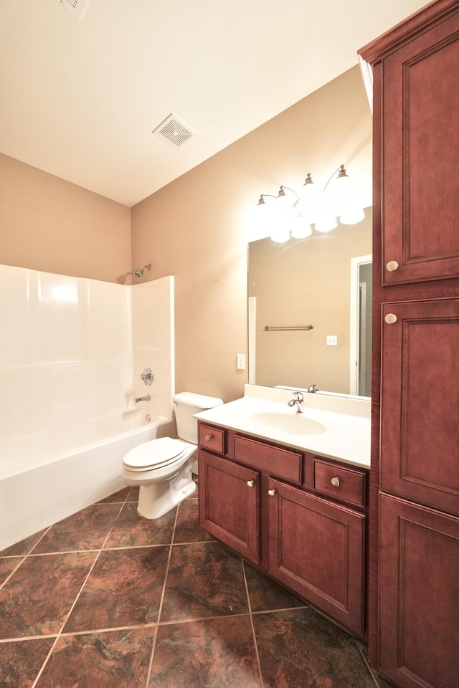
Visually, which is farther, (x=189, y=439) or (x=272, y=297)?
(x=189, y=439)

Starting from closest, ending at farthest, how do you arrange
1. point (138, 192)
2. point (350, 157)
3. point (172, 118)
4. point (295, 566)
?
point (295, 566), point (350, 157), point (172, 118), point (138, 192)

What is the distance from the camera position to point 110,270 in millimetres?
2744

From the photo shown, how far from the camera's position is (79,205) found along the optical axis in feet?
8.19

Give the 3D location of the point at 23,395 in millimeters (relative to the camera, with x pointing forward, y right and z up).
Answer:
(2072, -1673, -416)

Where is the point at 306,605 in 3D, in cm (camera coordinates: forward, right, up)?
(119, 36, -122)

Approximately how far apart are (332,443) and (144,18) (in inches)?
84.8

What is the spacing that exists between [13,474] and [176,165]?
2.57 m

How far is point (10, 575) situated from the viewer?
1.35 m

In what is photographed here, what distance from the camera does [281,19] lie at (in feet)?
4.04

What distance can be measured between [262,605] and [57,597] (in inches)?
38.9

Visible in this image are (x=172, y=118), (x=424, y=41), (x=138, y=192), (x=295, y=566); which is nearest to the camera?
(x=424, y=41)

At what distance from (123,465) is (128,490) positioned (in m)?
0.63

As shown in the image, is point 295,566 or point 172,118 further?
point 172,118

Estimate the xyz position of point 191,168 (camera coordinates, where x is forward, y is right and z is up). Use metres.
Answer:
(2.25, -0.34, 1.55)

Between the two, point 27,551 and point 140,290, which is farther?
point 140,290

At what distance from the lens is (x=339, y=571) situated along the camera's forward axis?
38.6 inches

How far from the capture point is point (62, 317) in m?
2.29

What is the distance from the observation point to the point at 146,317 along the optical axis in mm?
2646

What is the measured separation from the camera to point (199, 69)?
4.73ft

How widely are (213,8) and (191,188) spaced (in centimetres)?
112

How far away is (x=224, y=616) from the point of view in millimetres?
1143

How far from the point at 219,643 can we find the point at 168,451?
964mm
